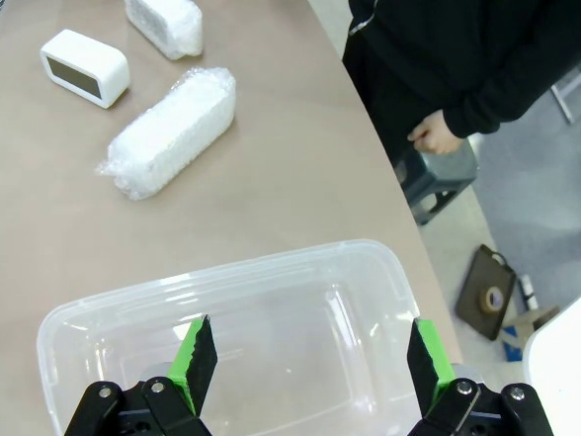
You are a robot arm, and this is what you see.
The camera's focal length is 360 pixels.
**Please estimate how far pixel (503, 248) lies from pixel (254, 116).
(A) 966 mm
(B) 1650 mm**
B

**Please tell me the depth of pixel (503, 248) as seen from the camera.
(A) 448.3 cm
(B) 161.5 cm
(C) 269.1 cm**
B

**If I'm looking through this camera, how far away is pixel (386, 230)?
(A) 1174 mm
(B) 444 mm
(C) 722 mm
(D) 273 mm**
B

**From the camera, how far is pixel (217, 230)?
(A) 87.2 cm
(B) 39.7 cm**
B

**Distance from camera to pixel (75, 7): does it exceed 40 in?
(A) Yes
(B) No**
B

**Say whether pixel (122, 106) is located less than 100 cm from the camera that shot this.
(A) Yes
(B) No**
A

